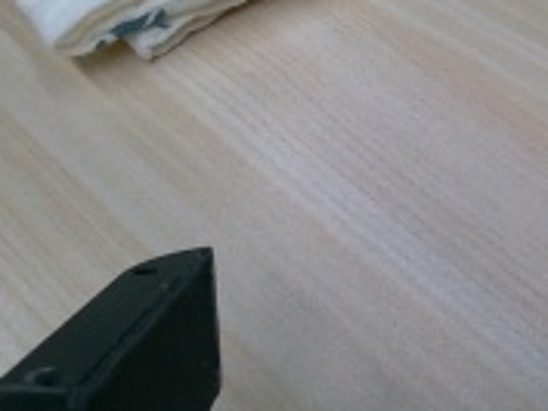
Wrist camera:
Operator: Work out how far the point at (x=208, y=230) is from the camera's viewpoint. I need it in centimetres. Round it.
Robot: 14 cm
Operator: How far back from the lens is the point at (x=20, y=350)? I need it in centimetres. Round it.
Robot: 13 cm
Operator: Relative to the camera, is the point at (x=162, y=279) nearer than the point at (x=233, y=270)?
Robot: yes
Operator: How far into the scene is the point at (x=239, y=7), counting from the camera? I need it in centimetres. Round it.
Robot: 18 cm
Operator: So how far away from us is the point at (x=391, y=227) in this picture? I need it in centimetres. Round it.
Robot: 14 cm
